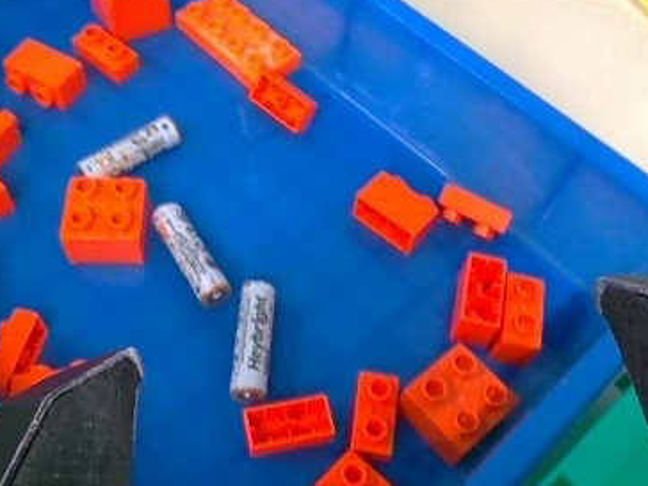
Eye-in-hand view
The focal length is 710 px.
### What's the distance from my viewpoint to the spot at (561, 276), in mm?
289 millimeters

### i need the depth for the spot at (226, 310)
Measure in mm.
271 millimeters

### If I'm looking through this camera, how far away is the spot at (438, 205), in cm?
30.7 centimeters

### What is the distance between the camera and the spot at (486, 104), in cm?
28.0 centimeters

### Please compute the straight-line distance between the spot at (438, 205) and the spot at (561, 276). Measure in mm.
59 millimeters

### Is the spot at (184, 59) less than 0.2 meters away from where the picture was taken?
no

